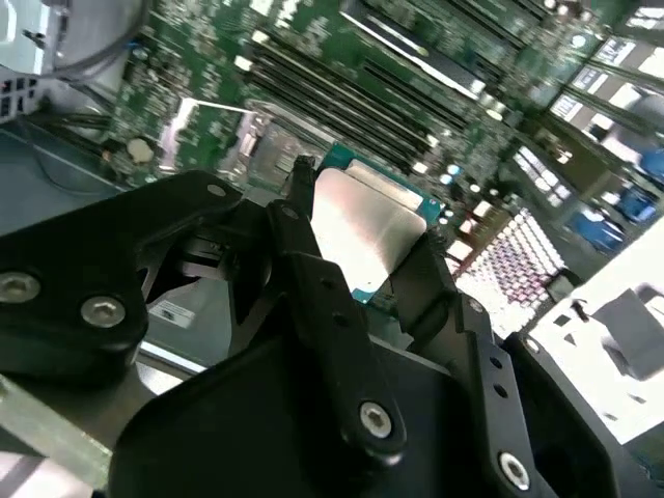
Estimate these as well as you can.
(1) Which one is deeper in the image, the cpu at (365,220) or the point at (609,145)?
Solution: point at (609,145)
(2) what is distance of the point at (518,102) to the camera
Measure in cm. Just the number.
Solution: 29.8
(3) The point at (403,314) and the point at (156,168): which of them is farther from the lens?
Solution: point at (156,168)
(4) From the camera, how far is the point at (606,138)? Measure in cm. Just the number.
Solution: 32.2
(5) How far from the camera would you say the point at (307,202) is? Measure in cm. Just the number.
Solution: 12.3
